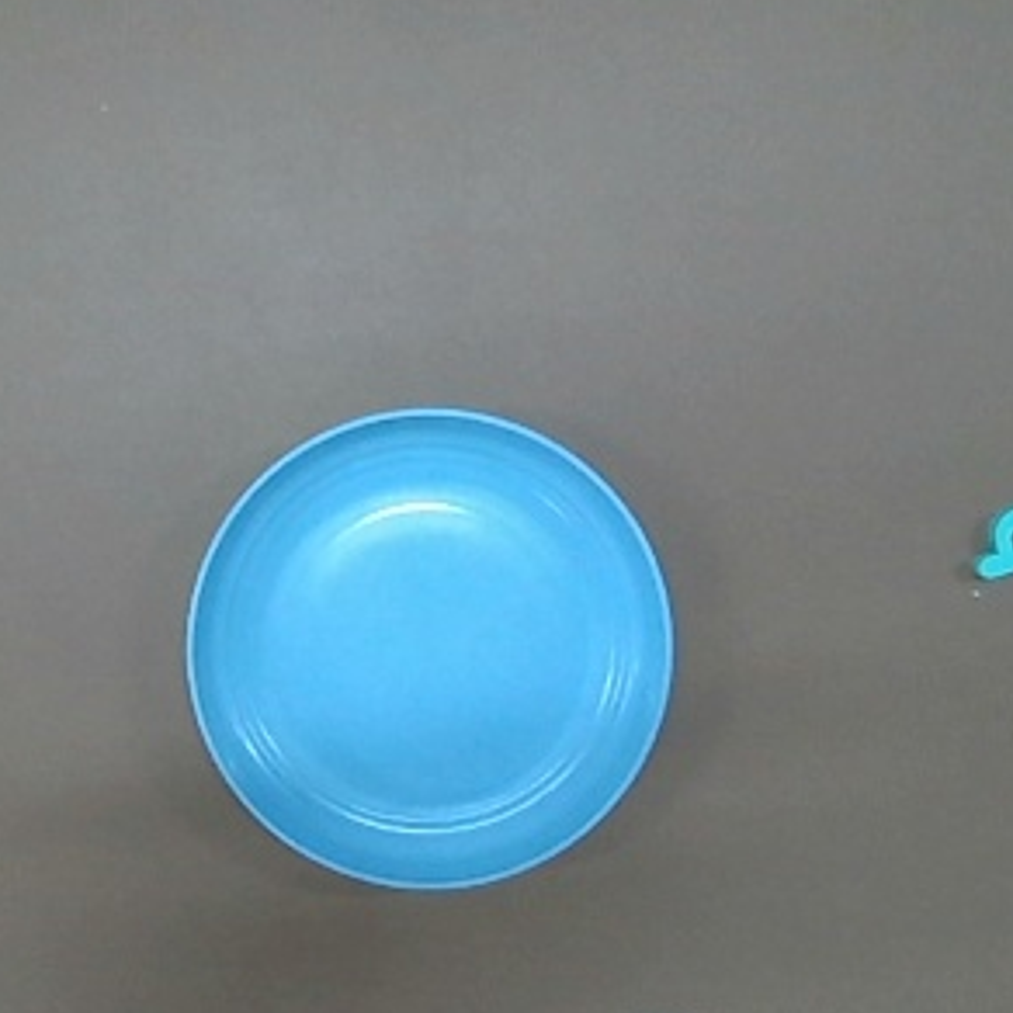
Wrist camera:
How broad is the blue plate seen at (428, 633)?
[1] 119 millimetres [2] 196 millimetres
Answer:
[2] 196 millimetres
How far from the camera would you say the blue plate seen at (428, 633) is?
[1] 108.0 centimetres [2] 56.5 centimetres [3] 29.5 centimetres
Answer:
[2] 56.5 centimetres
